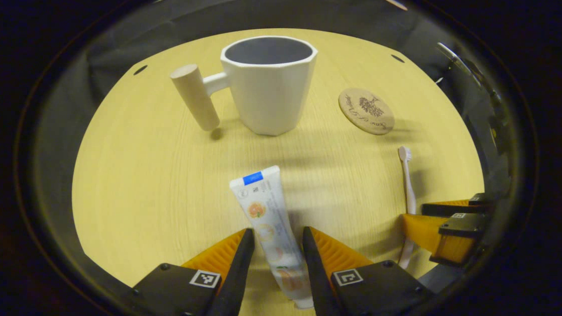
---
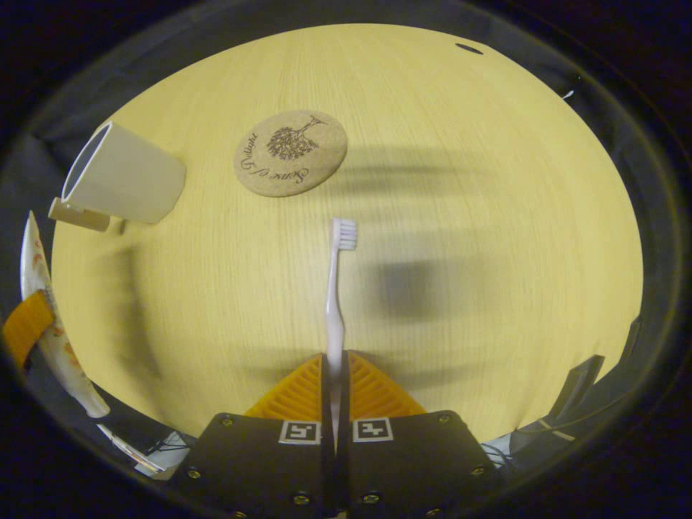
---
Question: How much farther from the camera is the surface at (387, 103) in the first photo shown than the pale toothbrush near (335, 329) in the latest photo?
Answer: 5.7 centimeters.

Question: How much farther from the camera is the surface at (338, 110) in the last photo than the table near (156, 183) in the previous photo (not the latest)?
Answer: 2.8 centimeters.

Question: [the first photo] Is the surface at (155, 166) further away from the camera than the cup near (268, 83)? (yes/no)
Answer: Yes.

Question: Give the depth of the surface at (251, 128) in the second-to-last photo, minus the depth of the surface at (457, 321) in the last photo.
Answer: 2.6 centimeters.

